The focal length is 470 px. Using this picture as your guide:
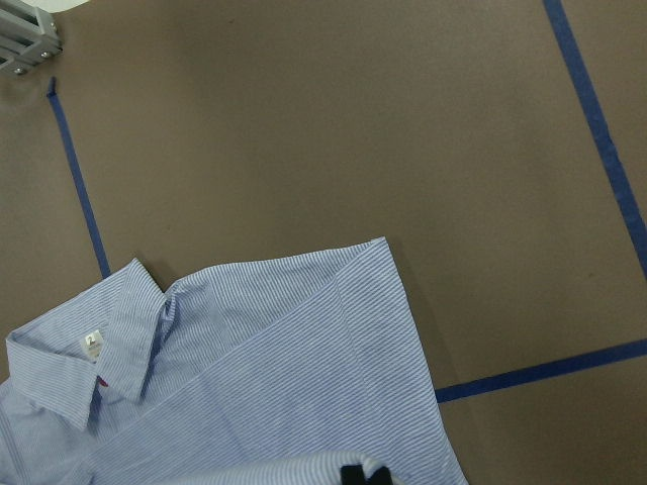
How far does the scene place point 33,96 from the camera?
431mm

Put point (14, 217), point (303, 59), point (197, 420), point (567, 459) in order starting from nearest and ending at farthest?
point (567, 459)
point (303, 59)
point (197, 420)
point (14, 217)

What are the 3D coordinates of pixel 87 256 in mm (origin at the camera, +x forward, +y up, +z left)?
(417, -14, 212)

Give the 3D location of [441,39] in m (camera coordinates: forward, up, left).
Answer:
(0.327, 0.141, -0.081)

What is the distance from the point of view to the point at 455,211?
0.323 metres

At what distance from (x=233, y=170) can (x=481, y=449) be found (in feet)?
0.901

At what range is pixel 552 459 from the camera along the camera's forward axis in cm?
30.8

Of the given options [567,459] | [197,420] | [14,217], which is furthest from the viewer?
[14,217]

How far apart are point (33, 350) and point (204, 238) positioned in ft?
0.668

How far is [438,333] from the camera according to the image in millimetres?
328

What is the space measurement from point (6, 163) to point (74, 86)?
10.4cm

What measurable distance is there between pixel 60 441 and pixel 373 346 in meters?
0.309

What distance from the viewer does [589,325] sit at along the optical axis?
11.89 inches

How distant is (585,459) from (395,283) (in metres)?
0.166

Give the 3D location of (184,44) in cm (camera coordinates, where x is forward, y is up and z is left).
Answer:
(38.6, 16.2, 11.6)

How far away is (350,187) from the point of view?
345 mm

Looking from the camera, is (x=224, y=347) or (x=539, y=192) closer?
(x=539, y=192)

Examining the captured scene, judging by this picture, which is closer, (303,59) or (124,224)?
(303,59)

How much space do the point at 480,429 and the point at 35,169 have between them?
0.437 metres

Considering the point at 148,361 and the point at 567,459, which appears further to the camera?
the point at 148,361

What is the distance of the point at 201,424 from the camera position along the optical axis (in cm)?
38.2

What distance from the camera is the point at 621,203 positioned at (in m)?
0.296

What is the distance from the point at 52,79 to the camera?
1.391 ft
